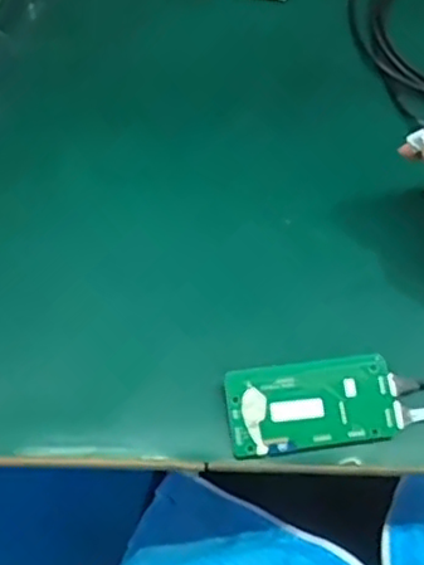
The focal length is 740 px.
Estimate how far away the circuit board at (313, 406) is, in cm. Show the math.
Opposite edges: (227, 418), (398, 394)
True size ≈ 10.1 cm
Size in pixels = √((398 - 227)² + (418 - 394)²) = 173 px
Distance from the camera = focal length · true size / size in pixels = 740 · 10.1 / 173 = 43.2 cm
